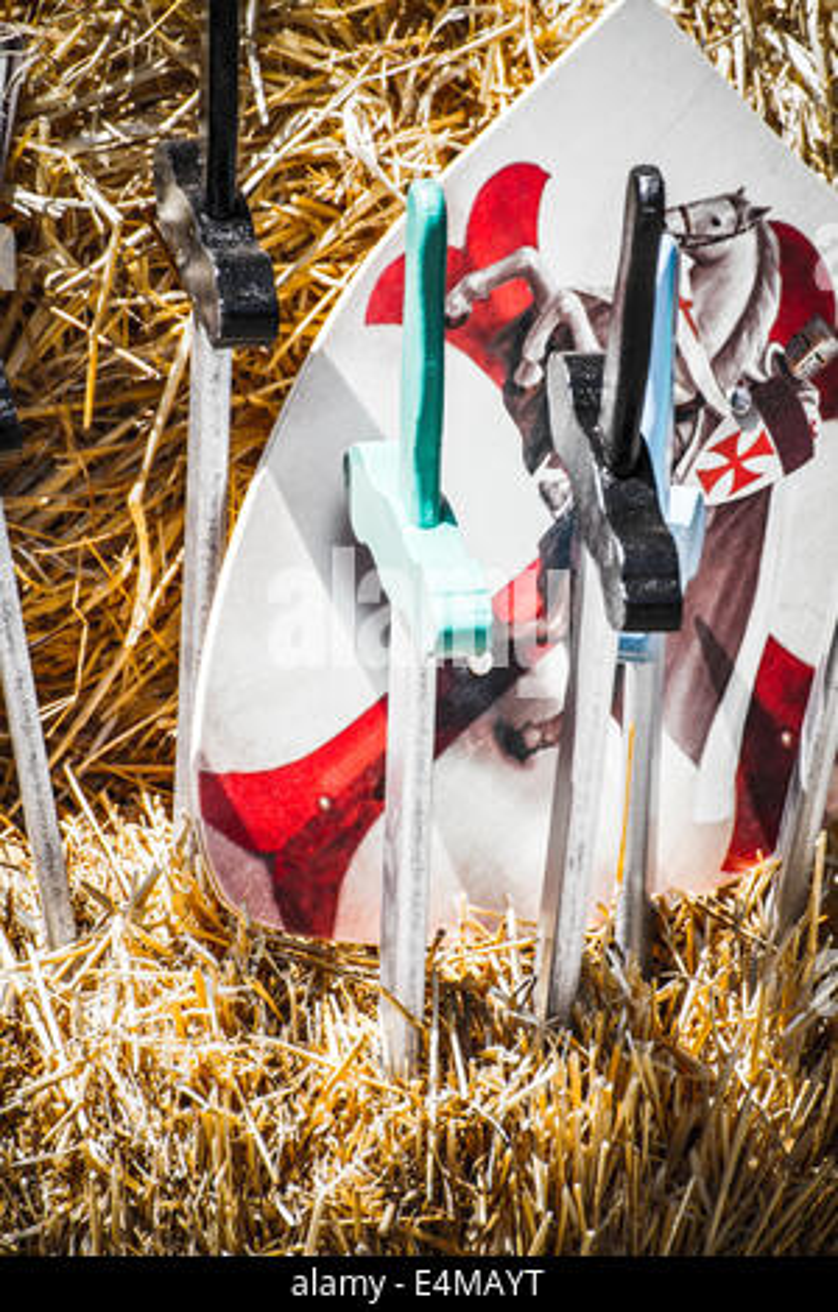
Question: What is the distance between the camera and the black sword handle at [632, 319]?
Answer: 1.26 m

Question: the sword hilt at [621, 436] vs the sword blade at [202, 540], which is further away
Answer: the sword blade

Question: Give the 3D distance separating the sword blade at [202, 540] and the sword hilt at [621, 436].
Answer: 0.39 m

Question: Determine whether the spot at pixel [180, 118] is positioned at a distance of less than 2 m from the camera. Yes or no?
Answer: yes

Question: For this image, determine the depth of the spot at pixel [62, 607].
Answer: 1.78 m

